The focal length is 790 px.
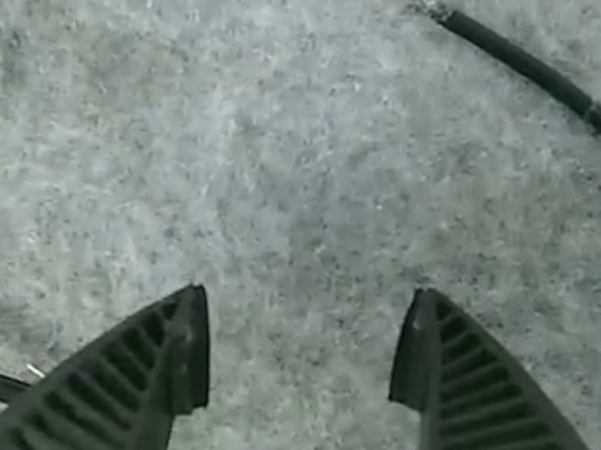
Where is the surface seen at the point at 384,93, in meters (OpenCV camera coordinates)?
(0.019, -0.029, 0.176)

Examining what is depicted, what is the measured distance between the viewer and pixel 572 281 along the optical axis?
0.18 meters

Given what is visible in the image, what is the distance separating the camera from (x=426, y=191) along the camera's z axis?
0.581 ft

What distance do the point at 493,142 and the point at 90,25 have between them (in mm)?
92

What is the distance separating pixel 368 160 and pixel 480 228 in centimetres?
2.9

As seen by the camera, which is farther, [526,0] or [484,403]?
[526,0]

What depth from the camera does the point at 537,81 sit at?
0.18 metres

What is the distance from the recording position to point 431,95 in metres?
0.18

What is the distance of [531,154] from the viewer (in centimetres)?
18.1

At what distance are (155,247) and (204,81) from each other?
0.04m

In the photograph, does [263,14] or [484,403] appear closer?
[484,403]

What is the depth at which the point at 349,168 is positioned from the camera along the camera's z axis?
0.572ft

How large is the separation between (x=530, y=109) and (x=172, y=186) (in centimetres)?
8.2

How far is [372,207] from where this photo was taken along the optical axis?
0.575 ft

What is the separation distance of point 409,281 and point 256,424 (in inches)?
1.77

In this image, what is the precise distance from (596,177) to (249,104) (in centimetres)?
8.0

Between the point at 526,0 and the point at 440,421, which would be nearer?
the point at 440,421

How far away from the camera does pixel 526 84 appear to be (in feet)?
0.59

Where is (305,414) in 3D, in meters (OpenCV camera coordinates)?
(0.001, 0.040, 0.172)

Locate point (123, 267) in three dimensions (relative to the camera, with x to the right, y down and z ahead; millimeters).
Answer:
(-37, 9, 166)

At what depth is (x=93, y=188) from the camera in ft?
0.54
